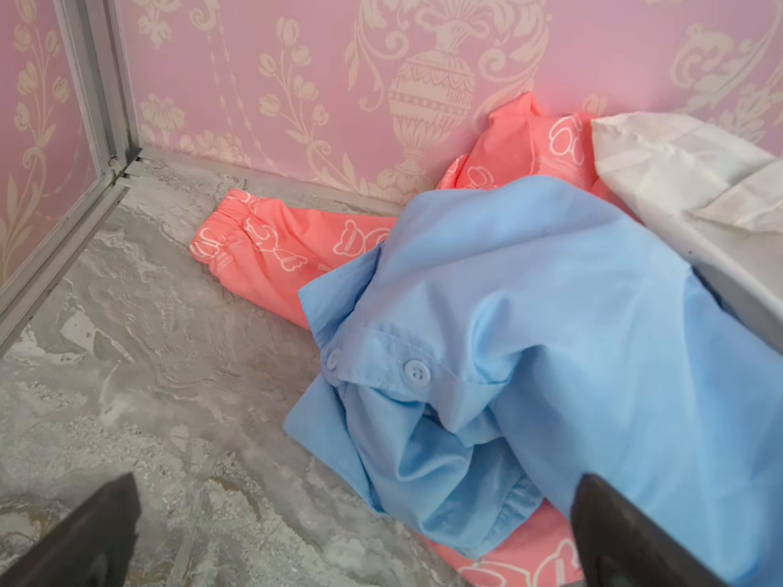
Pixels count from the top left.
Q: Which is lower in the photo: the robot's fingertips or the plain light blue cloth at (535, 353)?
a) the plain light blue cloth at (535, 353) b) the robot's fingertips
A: b
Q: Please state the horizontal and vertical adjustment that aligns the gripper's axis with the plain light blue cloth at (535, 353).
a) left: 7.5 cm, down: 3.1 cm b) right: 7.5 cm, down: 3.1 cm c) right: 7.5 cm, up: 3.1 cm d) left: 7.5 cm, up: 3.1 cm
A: b
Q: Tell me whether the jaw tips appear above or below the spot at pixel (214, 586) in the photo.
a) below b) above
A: b
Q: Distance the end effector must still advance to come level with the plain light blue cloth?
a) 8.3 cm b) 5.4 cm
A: a
